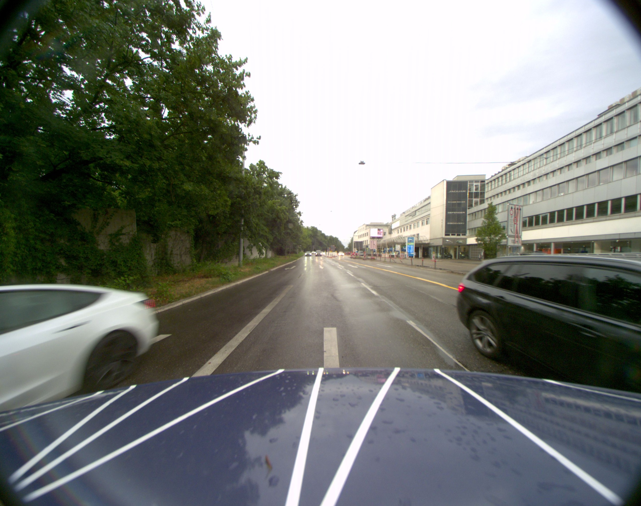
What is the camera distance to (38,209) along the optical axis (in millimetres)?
6450

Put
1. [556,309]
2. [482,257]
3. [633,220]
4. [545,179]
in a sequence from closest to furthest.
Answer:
[556,309]
[633,220]
[545,179]
[482,257]

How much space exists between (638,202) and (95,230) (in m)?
40.1

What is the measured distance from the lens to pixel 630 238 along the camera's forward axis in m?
21.5

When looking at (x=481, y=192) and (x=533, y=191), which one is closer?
(x=533, y=191)

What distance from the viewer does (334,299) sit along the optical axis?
7865 millimetres

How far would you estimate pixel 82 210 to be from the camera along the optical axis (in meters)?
6.80

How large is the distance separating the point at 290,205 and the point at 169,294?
34.0 m

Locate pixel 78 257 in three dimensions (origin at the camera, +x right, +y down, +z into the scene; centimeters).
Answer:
(-791, 5, 732)

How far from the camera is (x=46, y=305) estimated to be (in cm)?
247

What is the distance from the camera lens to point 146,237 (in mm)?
11767

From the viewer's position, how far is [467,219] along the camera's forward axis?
53.1 m

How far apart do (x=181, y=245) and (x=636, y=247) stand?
43.3 meters

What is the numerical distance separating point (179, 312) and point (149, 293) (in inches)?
109

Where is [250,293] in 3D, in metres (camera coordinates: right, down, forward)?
(-3.07, 1.64, 9.68)

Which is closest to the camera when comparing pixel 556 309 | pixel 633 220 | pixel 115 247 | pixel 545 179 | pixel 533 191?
pixel 556 309

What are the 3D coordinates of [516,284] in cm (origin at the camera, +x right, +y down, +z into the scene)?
(281, 41, 324)

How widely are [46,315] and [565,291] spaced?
5.89 metres

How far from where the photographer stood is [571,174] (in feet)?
90.2

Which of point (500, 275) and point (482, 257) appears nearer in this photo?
point (500, 275)

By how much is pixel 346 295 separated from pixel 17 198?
9.95 metres

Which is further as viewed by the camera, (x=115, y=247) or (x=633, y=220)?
(x=633, y=220)

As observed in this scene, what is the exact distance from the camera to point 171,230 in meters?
12.9
